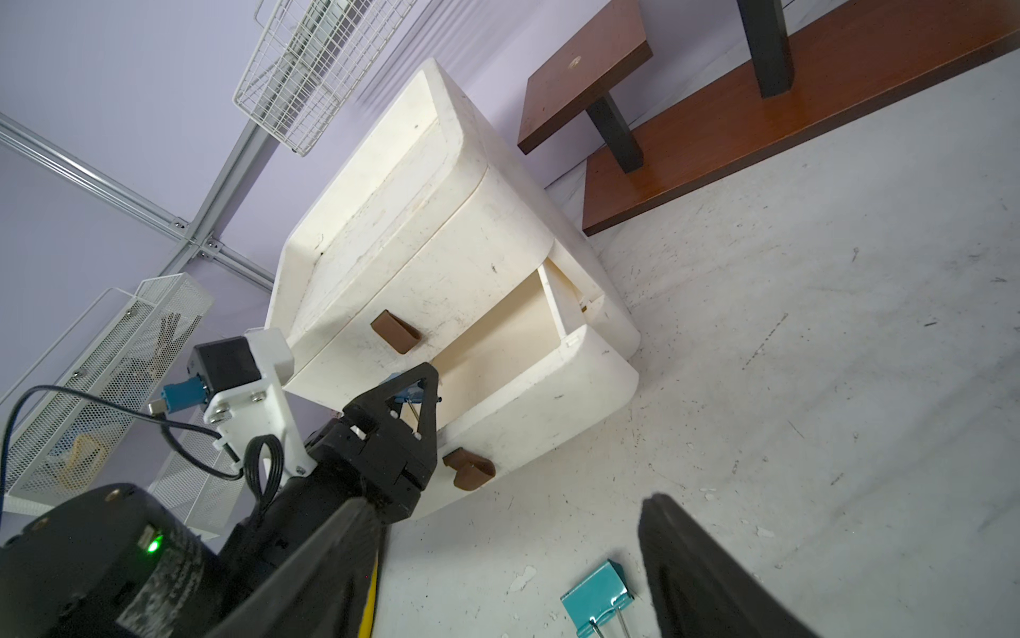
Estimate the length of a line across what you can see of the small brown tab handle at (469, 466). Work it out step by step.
True size ≈ 3.3 cm
Edge pixels: (459, 448), (480, 486)
Apparent size = sqrt((480 - 459)^2 + (486 - 448)^2) = 43 px
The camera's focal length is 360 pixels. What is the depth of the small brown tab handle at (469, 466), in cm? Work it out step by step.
Distance from the camera = focal length * true size / apparent size = 360 * 3.3 / 43 = 27.6 cm
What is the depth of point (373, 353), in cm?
30.4
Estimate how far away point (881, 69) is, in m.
0.313
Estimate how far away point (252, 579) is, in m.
0.176
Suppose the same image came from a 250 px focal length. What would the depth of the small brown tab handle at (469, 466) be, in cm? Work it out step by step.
Distance from the camera = focal length * true size / apparent size = 250 * 3.3 / 43 = 19.2 cm
